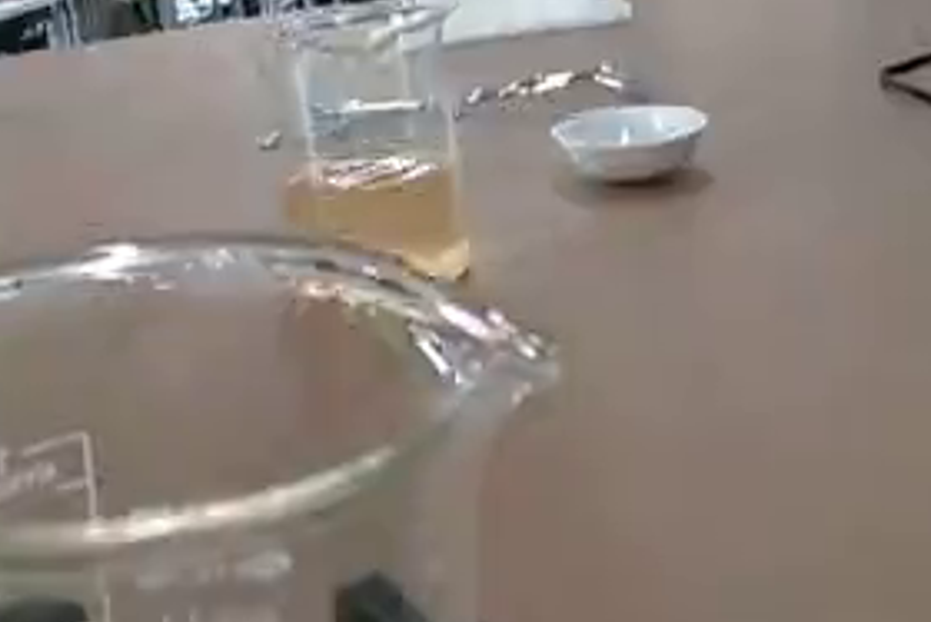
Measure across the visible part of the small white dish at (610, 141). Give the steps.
Physical span ≈ 5.8 cm
Edges: (560, 144), (696, 144)
Span in the image = 696 − 560 = 136 px
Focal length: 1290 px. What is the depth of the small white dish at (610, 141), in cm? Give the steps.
Depth = focal length × physical span ÷ span in the image = 1290 × 5.8 ÷ 136 = 55.0 cm
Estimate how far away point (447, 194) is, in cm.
47.6
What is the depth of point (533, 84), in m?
0.846
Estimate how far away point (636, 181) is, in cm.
57.8
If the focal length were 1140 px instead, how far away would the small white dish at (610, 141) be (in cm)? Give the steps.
Depth = focal length × physical span ÷ span in the image = 1140 × 5.8 ÷ 136 = 48.6 cm
